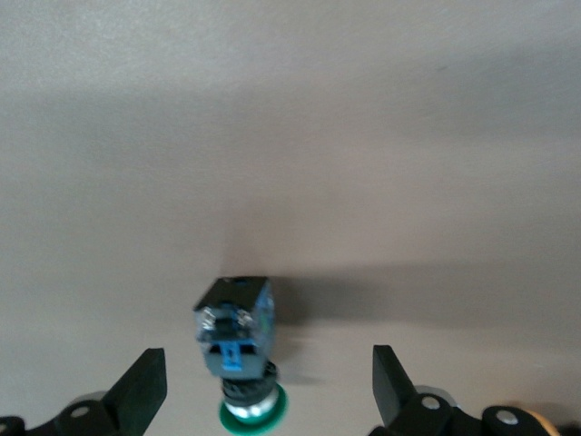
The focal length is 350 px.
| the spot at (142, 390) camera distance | 5.0 in. |
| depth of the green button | 6.1 in. |
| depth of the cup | Not in view. |
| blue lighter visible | No. |
